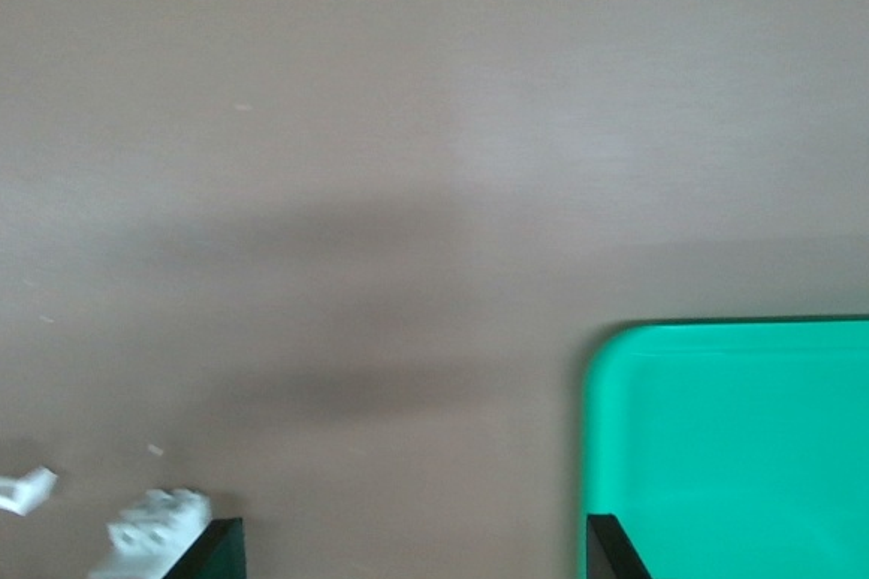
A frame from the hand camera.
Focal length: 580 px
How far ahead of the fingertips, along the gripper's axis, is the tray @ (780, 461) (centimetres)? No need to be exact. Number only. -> 19
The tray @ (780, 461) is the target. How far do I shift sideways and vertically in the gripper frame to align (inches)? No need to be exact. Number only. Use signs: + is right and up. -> (+8, -2)
